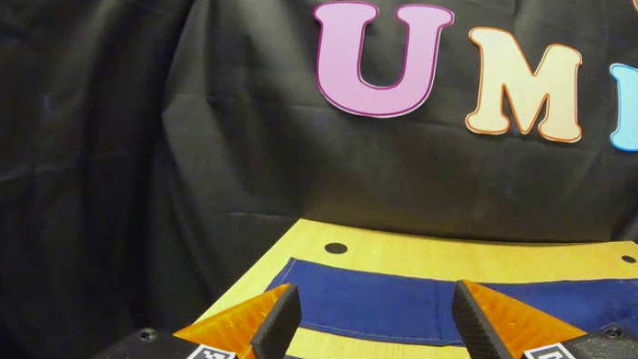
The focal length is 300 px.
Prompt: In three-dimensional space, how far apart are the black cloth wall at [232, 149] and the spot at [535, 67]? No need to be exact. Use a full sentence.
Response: In the real scene, the black cloth wall at [232, 149] and the spot at [535, 67] are separated by 29 in, point to point.

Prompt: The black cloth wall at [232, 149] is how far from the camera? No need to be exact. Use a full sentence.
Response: Looking through the camera, the black cloth wall at [232, 149] is about 27 in away.

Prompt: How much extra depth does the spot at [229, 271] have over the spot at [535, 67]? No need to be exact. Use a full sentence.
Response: The depth offset of the spot at [229, 271] relative to the spot at [535, 67] is 12 in.

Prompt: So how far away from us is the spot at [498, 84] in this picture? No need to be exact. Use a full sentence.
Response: The photo places the spot at [498, 84] at a depth of 20 in.

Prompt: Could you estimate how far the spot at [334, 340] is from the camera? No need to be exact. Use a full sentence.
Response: From the lens, the spot at [334, 340] is about 12 in away.

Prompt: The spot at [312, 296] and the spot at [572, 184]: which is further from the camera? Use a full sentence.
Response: In terms of distance to the camera, between the spot at [312, 296] and the spot at [572, 184] the larger belongs to the spot at [572, 184].

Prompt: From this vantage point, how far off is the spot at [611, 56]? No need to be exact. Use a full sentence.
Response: Measured from the camera, the spot at [611, 56] is 16 in away.

